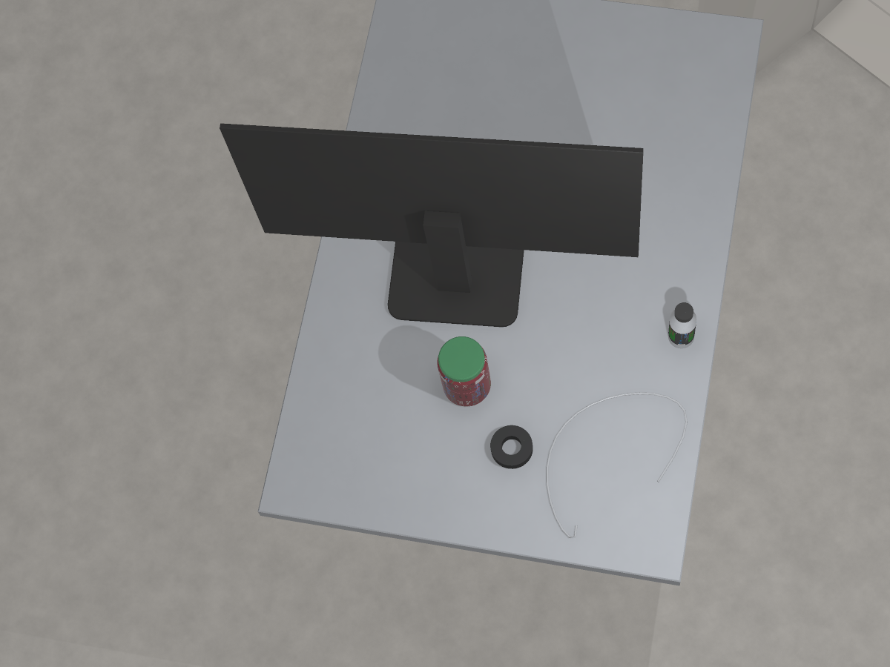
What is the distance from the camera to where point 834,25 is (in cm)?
410.2

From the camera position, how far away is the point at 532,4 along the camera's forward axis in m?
3.25

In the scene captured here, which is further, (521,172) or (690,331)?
(690,331)

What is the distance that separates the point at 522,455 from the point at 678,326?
1.068 ft

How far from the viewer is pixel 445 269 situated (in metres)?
2.97

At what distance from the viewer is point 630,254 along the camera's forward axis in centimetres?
289.7

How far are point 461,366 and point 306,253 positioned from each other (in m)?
1.21

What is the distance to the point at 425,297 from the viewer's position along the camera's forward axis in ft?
10.04

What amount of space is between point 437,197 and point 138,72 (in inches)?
65.19

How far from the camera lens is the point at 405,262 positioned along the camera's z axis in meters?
3.08

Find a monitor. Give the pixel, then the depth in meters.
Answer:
(443, 207), 2.801 meters

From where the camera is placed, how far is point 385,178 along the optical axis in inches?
107.24

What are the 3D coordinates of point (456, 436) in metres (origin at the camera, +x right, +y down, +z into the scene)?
(0.019, 0.169, 2.979)

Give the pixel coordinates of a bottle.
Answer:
(682, 326)

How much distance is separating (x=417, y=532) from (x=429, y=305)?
0.39 metres

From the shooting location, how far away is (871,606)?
3646 mm

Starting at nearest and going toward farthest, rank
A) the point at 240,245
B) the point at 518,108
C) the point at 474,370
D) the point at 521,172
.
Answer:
the point at 521,172 < the point at 474,370 < the point at 518,108 < the point at 240,245

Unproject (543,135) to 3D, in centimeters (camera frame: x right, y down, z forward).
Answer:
(17.1, -34.3, 315.8)

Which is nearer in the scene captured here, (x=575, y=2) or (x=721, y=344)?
(x=575, y=2)
